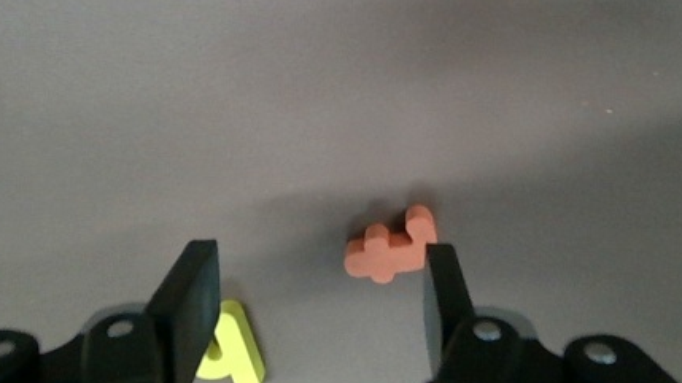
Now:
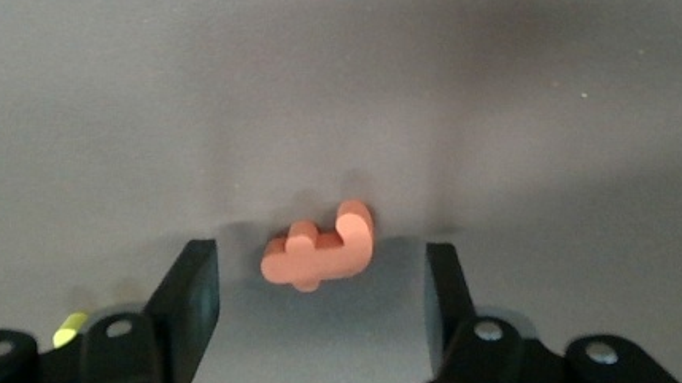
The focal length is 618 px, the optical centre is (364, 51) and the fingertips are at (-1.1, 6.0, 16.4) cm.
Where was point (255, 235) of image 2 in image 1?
[336, 236]
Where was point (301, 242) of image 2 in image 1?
[376, 241]
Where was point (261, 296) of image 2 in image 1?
[344, 288]
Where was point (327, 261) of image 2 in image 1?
[399, 256]
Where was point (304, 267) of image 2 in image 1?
[380, 262]
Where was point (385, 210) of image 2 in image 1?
[444, 210]
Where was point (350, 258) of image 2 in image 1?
[418, 253]
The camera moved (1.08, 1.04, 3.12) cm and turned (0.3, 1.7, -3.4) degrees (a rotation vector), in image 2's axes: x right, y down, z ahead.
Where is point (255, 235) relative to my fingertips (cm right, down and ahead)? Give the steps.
Same point in image 1: (336, 236)
Lens distortion: small
Corrected for the turn = (336, 236) rotated by (-0.3, -1.7, 3.4) degrees = (306, 237)
Disparity in x = 306 - 255 = 51 px
Pixels from centre = 306 - 364 = -58 px
Depth = (focal length × move right - pixels from centre × move ahead) / disparity = (618 × 1.08 - (-58) × 3.12) / 51 = (667.44 - (-180.96)) / 51 = 848.4 / 51 = 16.6 cm
Right of the camera = (x - centre x) × depth / focal length = (255 - 364) × 16.6 / 618 = -2.9 cm
Down from the camera = (y - centre y) × depth / focal length = (235 - 51) × 16.6 / 618 = 4.9 cm
Offset = (right, down, depth) - fingertips = (-2.9, 4.9, 16.6) - (-1.1, 6.0, 16.4) = (-1.8, -1.1, 0.2) cm
Would the fingertips close on that exact spot? yes
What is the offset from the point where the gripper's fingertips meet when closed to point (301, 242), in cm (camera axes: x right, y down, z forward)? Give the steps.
Same point in image 1: (376, 241)
Lens distortion: small
Corrected for the turn = (376, 241) rotated by (-0.3, -1.7, 3.4) degrees = (346, 244)
Disparity in x = 346 - 301 = 45 px
Pixels from centre = 346 - 364 = -18 px
Depth = (focal length × move right - pixels from centre × move ahead) / disparity = (618 × 1.08 - (-18) × 3.12) / 45 = (667.44 - (-56.16)) / 45 = 723.6 / 45 = 16.1 cm
Right of the camera = (x - centre x) × depth / focal length = (301 - 364) × 16.1 / 618 = -1.6 cm
Down from the camera = (y - centre y) × depth / focal length = (242 - 51) × 16.1 / 618 = 5.0 cm
Offset = (right, down, depth) - fingertips = (-1.6, 5.0, 16.1) - (-1.1, 6.0, 16.4) = (-0.5, -1.0, -0.3) cm
Would the fingertips close on that exact spot? maybe
